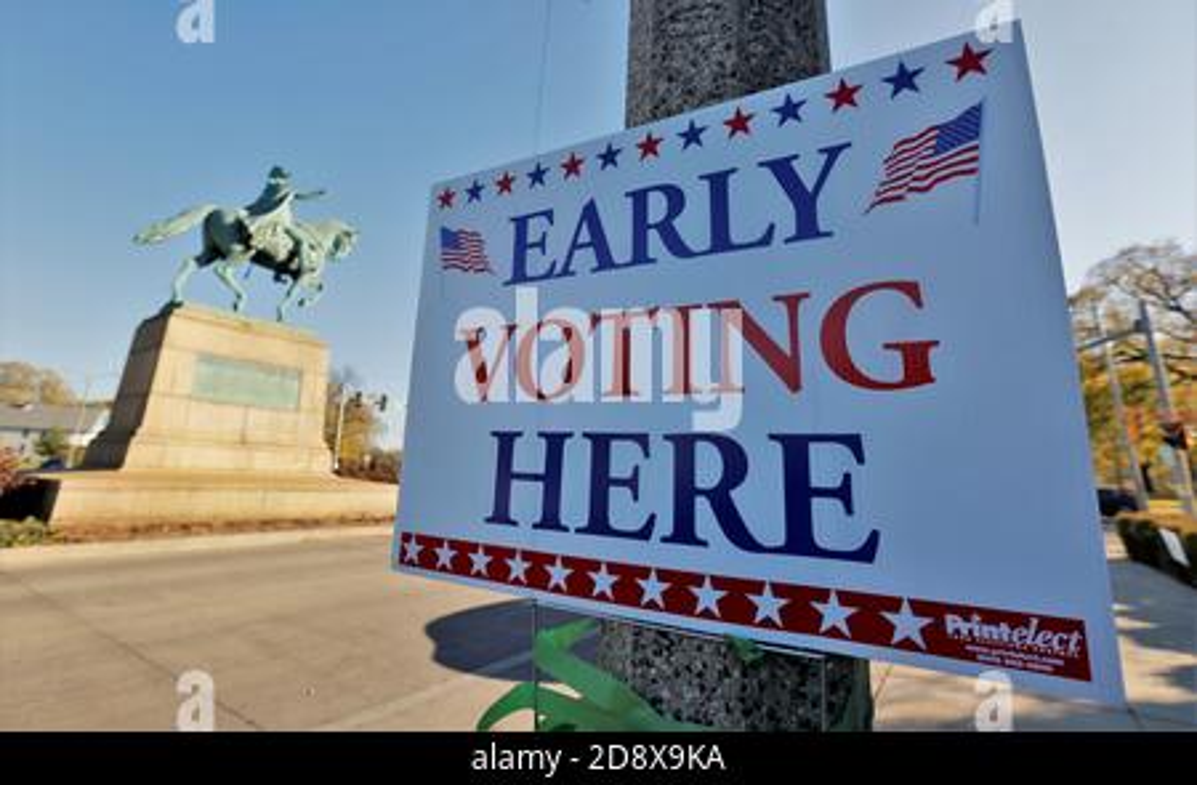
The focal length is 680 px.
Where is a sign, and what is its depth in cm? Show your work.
Pixel: (772, 379)
Endpoints: (416, 336), (1081, 416)
Span in the image = sqrt((1081 - 416)^2 + (416 - 336)^2) = 670 px
Real span ≈ 54.0 cm
Distance from the camera = focal length * real span / span in the image = 680 * 54.0 / 670 = 54.8 cm
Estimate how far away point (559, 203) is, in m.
0.598
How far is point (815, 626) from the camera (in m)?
0.527
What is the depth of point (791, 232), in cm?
55.1
